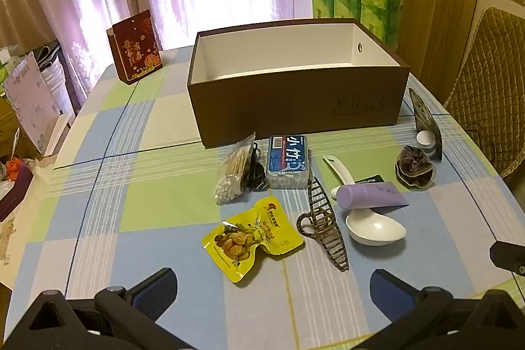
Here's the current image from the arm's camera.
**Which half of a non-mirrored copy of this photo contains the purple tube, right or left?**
Right.

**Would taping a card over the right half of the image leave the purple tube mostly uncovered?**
No.

